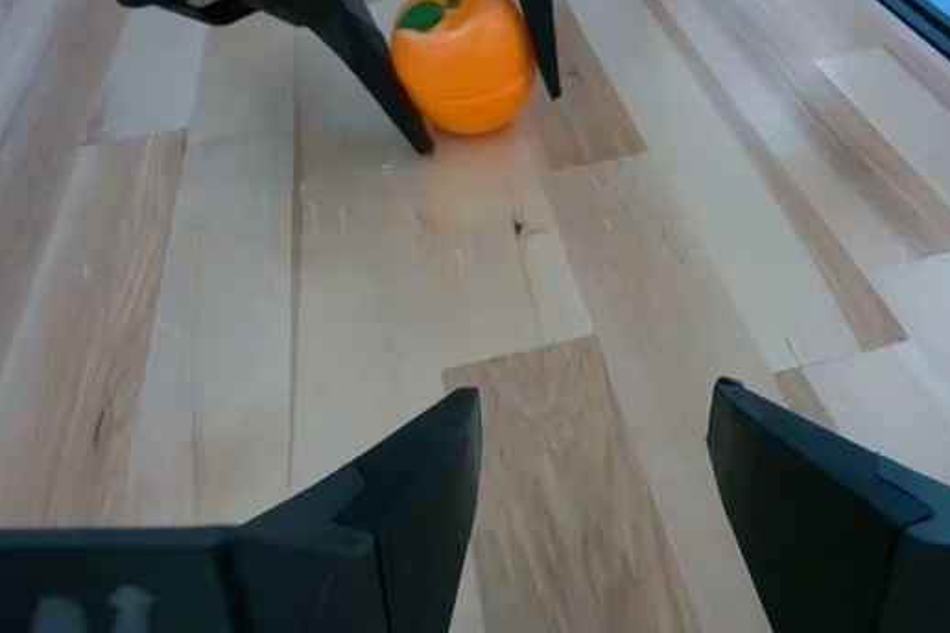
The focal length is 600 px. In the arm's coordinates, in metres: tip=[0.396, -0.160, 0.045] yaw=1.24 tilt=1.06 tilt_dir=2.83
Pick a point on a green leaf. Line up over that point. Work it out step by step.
Green leaf: at (425, 13)
Where the gripper would land: (582, 522)
Gap right in the image ~ -0.048 m
Gap up in the image ~ 0.151 m
Image right, in the arm's axes = (cos(yaw), sin(yaw)) = (cos(1.24), sin(1.24)) = (0.325, 0.946)
Image up, in the arm's axes = (-sin(yaw), cos(yaw)) = (-0.946, 0.325)
Move = gap right * image right + gap up * image up = -0.048 * (0.325, 0.946) + 0.151 * (-0.946, 0.325) = (-0.158, 0.004) m
Target = tip + move = (0.396, -0.160) + (-0.158, 0.004) = (0.238, -0.156) m
Length of the move = sqrt((-0.158)**2 + 0.004**2) = 0.158 m
Lined up before moving (within 0.02 m)? 0.158 >= 0.02, so no
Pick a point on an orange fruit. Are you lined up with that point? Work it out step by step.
Orange fruit: at (462, 48)
Where the gripper would land: (582, 522)
Gap right in the image ~ -0.035 m
Gap up in the image ~ 0.140 m
Image right, in the arm's axes = (cos(yaw), sin(yaw)) = (cos(1.24), sin(1.24)) = (0.325, 0.946)
Image up, in the arm's axes = (-sin(yaw), cos(yaw)) = (-0.946, 0.325)
Move = gap right * image right + gap up * image up = -0.035 * (0.325, 0.946) + 0.140 * (-0.946, 0.325) = (-0.144, 0.012) m
Target = tip + move = (0.396, -0.160) + (-0.144, 0.012) = (0.252, -0.148) m
Length of the move = sqrt((-0.144)**2 + 0.012**2) = 0.144 m
Lined up (within 0.02 m)? 0.144 >= 0.02, so no
